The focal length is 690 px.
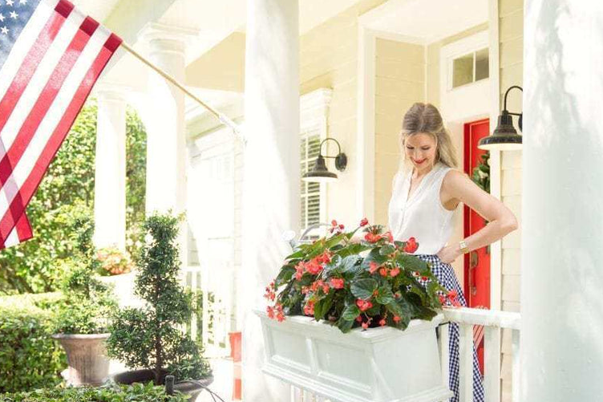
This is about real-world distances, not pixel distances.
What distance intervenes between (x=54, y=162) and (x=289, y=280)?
1043 cm

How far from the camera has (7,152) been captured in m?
3.14

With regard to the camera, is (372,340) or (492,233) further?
(492,233)

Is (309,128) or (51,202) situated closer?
(309,128)

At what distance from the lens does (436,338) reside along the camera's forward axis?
2252 millimetres

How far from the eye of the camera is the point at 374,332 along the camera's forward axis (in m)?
1.98

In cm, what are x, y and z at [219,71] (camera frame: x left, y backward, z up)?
(102, -853, 161)

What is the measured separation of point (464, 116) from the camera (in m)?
5.56

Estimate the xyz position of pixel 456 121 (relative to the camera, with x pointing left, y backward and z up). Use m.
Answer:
(-1.29, -5.69, 0.66)

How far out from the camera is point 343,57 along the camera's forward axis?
251 inches

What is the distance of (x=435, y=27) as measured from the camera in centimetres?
577

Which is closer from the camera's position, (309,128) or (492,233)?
(492,233)

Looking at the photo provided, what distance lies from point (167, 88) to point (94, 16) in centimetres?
236

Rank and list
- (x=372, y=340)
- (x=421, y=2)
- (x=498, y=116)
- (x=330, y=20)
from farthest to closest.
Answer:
(x=330, y=20), (x=421, y=2), (x=498, y=116), (x=372, y=340)

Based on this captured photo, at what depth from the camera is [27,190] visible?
10.3 ft

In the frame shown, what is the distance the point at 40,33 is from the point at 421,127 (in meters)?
1.80

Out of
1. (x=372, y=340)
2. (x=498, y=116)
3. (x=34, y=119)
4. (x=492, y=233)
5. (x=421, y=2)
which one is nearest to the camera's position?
(x=372, y=340)

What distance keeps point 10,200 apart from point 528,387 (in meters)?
2.42

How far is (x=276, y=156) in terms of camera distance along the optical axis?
348 cm

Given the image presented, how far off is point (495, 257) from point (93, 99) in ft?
29.1

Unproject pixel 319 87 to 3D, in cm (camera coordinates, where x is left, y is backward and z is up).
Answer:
(-18, -677, 111)

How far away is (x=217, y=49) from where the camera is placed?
8301 mm

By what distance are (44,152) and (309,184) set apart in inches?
164
